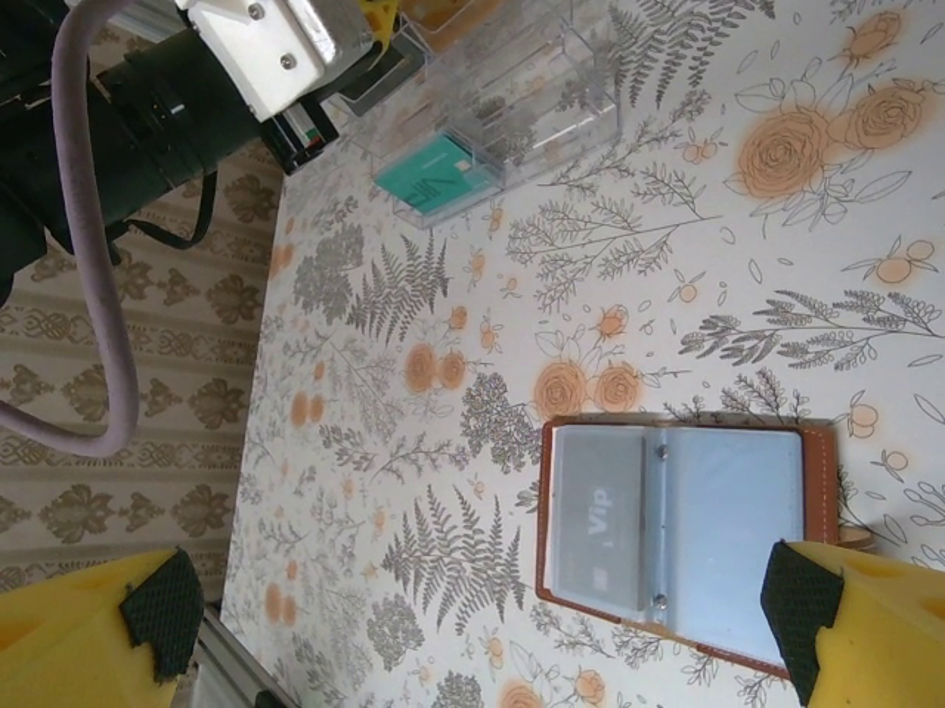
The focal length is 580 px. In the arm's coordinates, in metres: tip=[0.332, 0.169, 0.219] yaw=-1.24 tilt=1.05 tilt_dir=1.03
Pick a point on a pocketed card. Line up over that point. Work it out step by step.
Pocketed card: pixel (598, 539)
Spot straight below the gripper: (869, 536)
Error right in the picture: about -0.123 m
Error up in the picture: about 0.000 m
Picture right, in the arm's axes = (cos(yaw), sin(yaw)) = (cos(-1.24), sin(-1.24)) = (0.325, -0.946)
Picture up, in the arm's axes = (-sin(yaw), cos(yaw)) = (0.946, 0.325)
Move = error right * picture right + error up * picture up = -0.123 * (0.325, -0.946) + 0.000 * (0.946, 0.325) = (-0.040, 0.116) m
Target = tip + move = (0.332, 0.169) + (-0.040, 0.116) = (0.292, 0.285) m
Distance to move = sqrt((-0.040)^2 + 0.116^2) = 0.123 m
Lined up already (within 0.02 m)? 0.123 >= 0.02, so no
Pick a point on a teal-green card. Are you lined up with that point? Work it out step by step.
Teal-green card: pixel (436, 170)
Spot straight below the gripper: (869, 536)
Error right in the picture: about -0.210 m
Error up in the picture: about 0.252 m
Picture right, in the arm's axes = (cos(yaw), sin(yaw)) = (cos(-1.24), sin(-1.24)) = (0.325, -0.946)
Picture up, in the arm's axes = (-sin(yaw), cos(yaw)) = (0.946, 0.325)
Move = error right * picture right + error up * picture up = -0.210 * (0.325, -0.946) + 0.252 * (0.946, 0.325) = (0.170, 0.281) m
Target = tip + move = (0.332, 0.169) + (0.170, 0.281) = (0.502, 0.450) m
Distance to move = sqrt(0.170^2 + 0.281^2) = 0.328 m
Lined up (within 0.02 m)? 0.328 >= 0.02, so no
